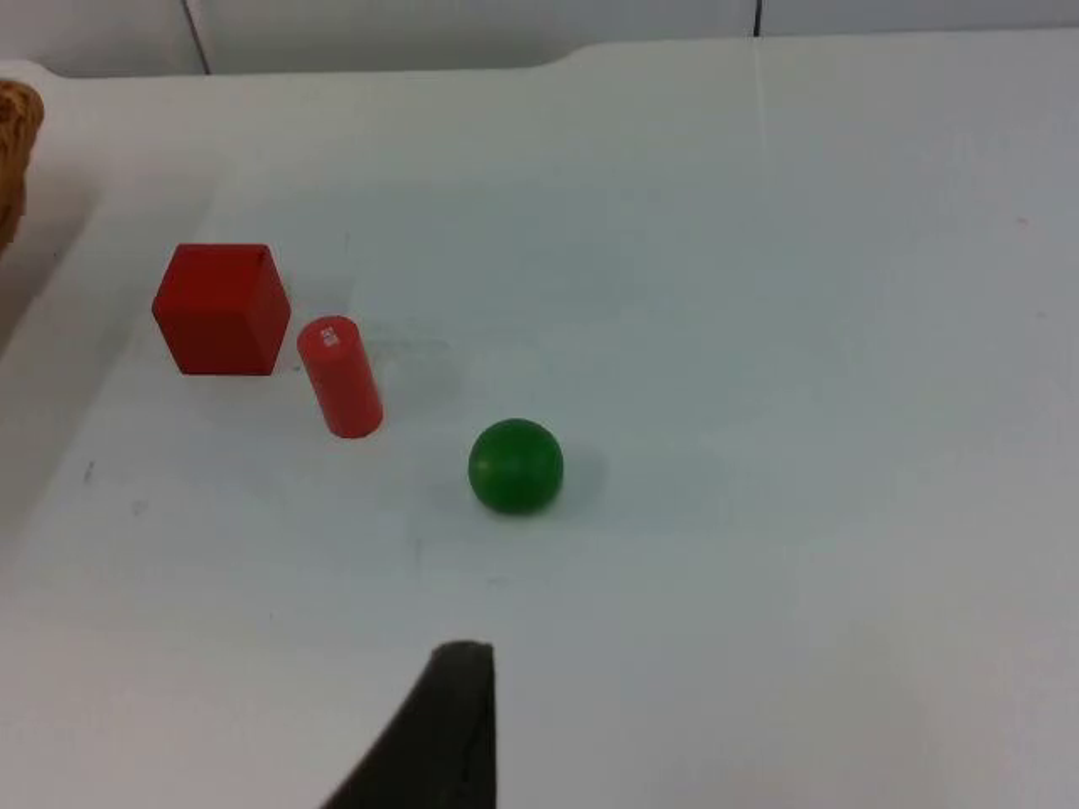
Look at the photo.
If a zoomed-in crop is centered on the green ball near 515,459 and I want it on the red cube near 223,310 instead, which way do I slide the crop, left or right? Left
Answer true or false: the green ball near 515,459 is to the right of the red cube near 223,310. True
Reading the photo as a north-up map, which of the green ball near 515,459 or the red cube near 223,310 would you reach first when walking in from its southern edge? The green ball
